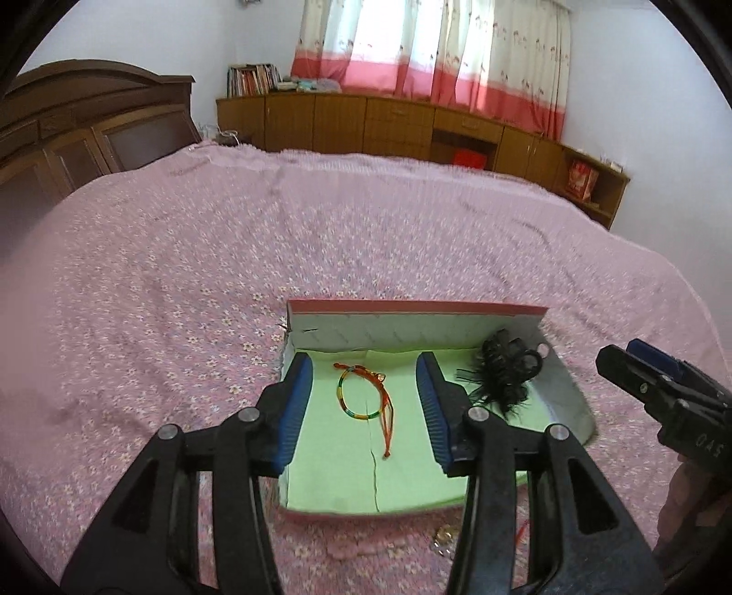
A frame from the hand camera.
Tell me the distance between the camera and the point at x=389, y=145.
Answer: 1864 millimeters
Say how much deeper the point at x=571, y=135 sits than the point at x=454, y=522.
Answer: 1570 millimeters
What's the 3D distance the point at x=389, y=145 to the point at x=454, y=522?
Answer: 2125 millimeters
